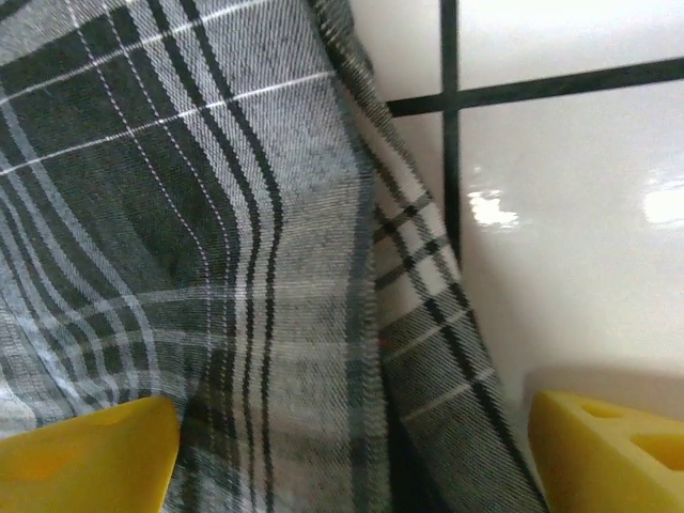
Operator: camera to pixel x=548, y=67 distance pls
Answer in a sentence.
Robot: The estimated depth of pixel x=548, y=67 from the camera is 83 millimetres.
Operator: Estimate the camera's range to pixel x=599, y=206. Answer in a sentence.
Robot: Measured from the camera, pixel x=599, y=206 is 82 millimetres away.
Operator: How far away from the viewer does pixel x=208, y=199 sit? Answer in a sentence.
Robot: In this image, the depth of pixel x=208, y=199 is roughly 108 millimetres.
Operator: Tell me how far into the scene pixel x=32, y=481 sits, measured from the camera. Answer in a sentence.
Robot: Measured from the camera, pixel x=32, y=481 is 60 millimetres away.
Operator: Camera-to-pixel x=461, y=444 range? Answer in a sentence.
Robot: The depth of pixel x=461, y=444 is 93 millimetres.
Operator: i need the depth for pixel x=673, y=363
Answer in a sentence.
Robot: The distance between the lens and pixel x=673, y=363 is 81 millimetres.
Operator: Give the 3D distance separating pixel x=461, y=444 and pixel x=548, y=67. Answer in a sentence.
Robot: The distance from pixel x=461, y=444 to pixel x=548, y=67 is 81 millimetres.
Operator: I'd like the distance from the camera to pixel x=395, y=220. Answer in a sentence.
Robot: Relative to the camera, pixel x=395, y=220 sits at a depth of 92 millimetres.
